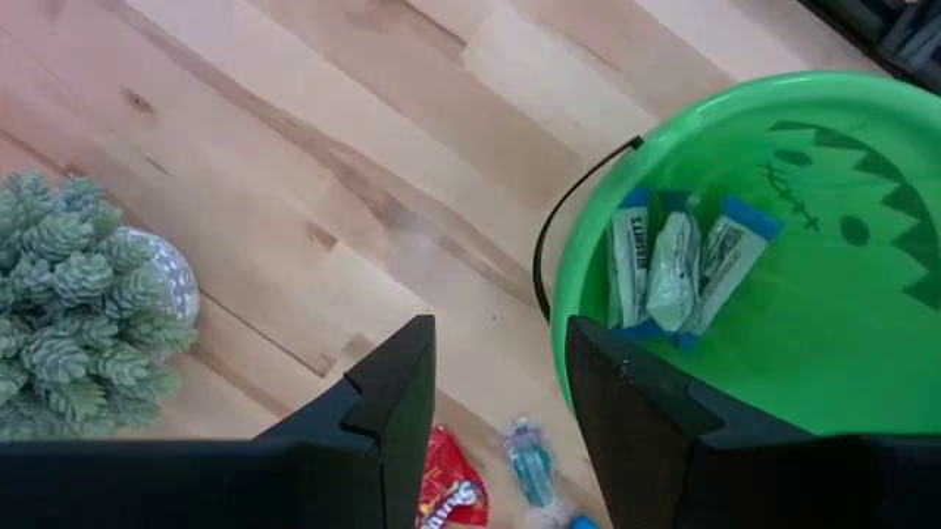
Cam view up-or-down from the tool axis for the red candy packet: Down
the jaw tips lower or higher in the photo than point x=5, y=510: Higher
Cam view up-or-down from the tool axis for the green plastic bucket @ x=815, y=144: Up
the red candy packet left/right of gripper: Left
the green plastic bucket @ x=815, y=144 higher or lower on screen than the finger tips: Higher
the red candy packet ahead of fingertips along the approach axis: 6 in
